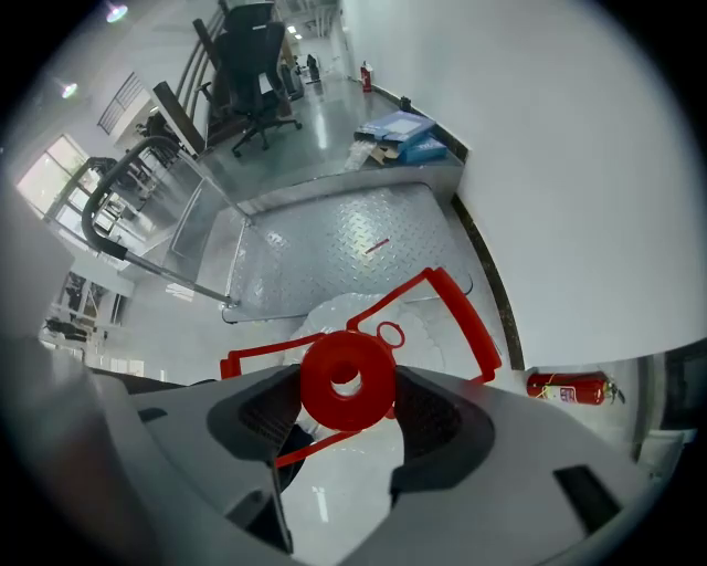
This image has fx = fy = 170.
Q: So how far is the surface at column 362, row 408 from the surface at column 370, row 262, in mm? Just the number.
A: 615
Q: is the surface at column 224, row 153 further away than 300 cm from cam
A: no
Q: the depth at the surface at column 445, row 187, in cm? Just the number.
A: 84.5
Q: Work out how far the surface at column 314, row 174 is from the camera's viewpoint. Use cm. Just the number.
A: 78.4
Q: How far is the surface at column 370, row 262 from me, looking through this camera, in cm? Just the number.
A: 67.2
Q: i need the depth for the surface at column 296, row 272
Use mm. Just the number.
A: 695
